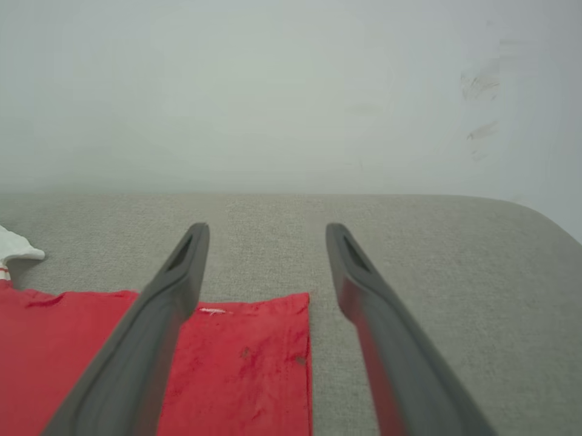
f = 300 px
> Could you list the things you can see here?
I can see a red cloth, a white object at the left edge, a grey surface, a pale wall and two dark gripper fingers.
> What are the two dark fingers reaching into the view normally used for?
They are normally used for grasping and holding objects.
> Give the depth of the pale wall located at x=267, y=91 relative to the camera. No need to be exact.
Approximately 0.51 m.
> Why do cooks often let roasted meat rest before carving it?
Resting lets the meat hold on to more of its juices when it is cut.
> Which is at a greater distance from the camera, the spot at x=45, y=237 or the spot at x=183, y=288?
The spot at x=45, y=237.
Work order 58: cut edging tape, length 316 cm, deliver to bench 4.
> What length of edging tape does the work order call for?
The work order calls for 316 cm of edging tape.
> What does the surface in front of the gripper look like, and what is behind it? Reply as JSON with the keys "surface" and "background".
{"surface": "plain grey", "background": "pale wall with a few scuff marks"}
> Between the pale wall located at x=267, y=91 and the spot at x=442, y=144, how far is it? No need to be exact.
Approximately 0.33 m.
